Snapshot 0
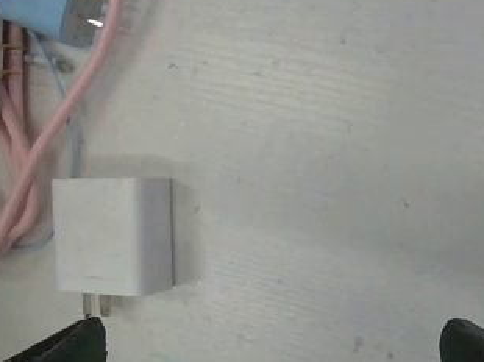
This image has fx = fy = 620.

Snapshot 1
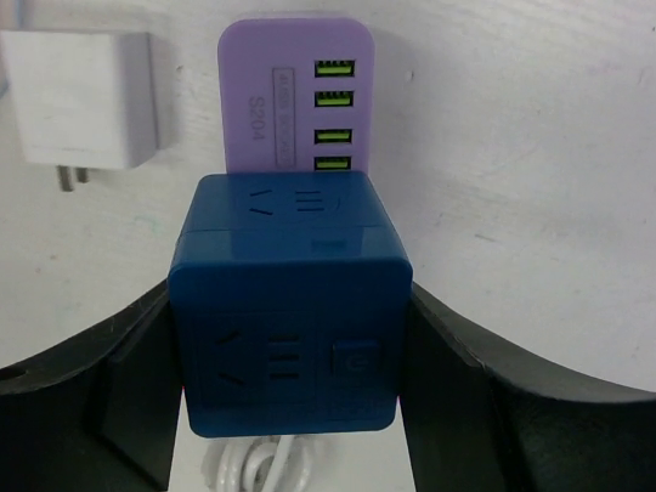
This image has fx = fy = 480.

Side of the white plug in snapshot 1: left.
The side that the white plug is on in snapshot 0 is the left.
